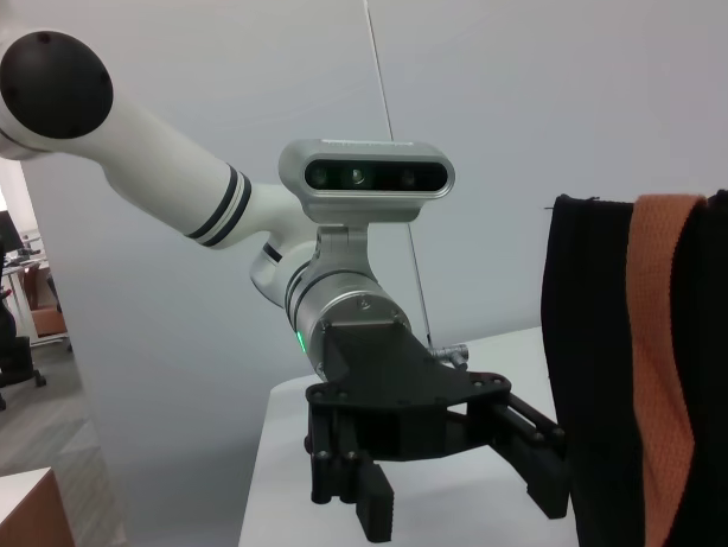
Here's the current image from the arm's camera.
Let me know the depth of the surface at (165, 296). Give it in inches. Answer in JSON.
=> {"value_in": 32.5}
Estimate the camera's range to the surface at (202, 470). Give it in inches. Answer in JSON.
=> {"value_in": 34.0}
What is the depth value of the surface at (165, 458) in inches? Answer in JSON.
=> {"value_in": 33.8}
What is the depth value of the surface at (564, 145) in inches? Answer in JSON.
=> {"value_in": 32.7}
